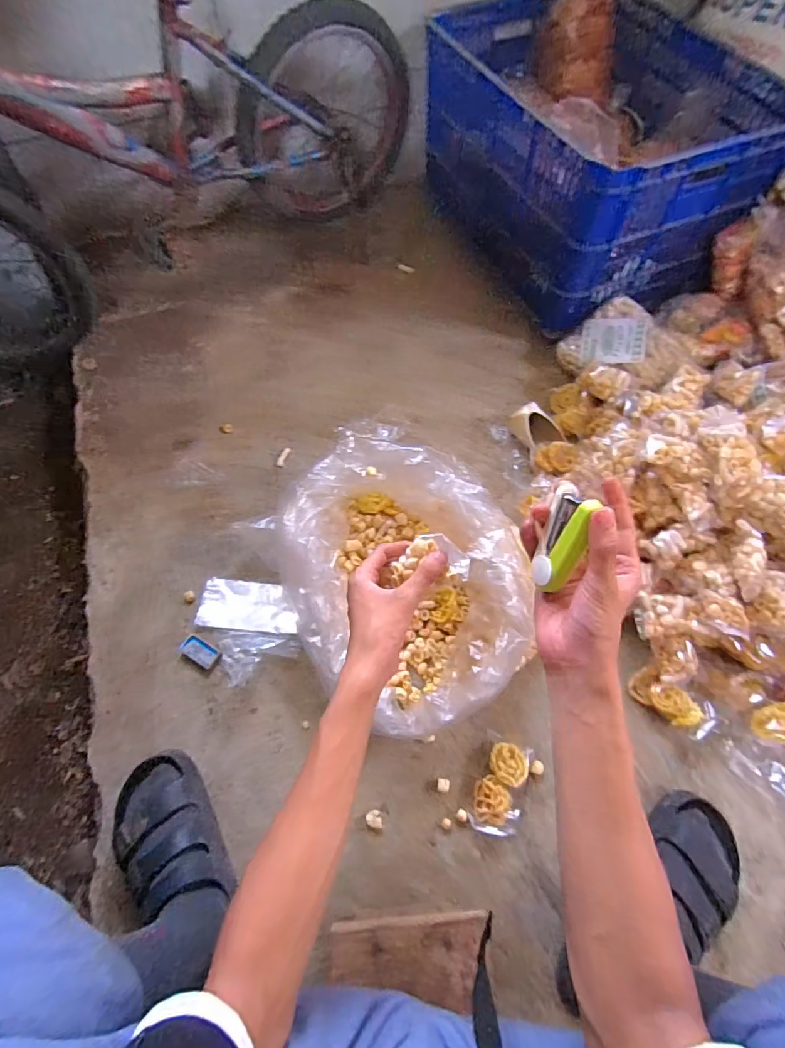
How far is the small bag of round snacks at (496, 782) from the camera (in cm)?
60.9
